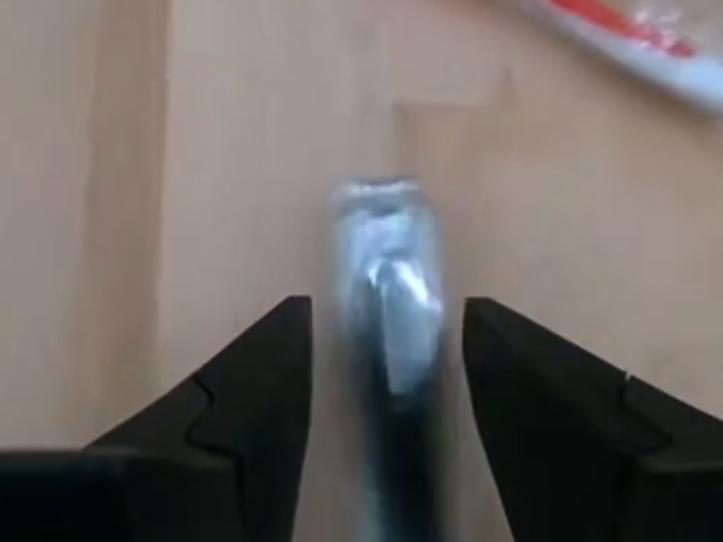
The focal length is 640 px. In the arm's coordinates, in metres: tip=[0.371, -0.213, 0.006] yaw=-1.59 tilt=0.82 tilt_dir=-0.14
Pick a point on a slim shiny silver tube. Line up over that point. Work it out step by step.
Slim shiny silver tube: at (384, 323)
Going straight down, the gripper lands at: (392, 331)
Error right in the image ≈ -0.001 m
Error up in the image ≈ 0.001 m
Image right, in the arm's axes = (cos(yaw), sin(yaw)) = (cos(-1.59), sin(-1.59)) = (-0.019, -1.000)
Image up, in the arm's axes = (-sin(yaw), cos(yaw)) = (1.000, -0.019)
Move = error right × image right + error up × image up = -0.001 × (-0.019, -1.000) + 0.001 × (1.000, -0.019) = (0.001, 0.001) m
Target = tip + move = (0.371, -0.213) + (0.001, 0.001) = (0.372, -0.212) m
Length of the move = √(0.001² + 0.001²) = 0.001 m
Lined up before moving (within 0.02 m)? 0.001 < 0.02, so yes
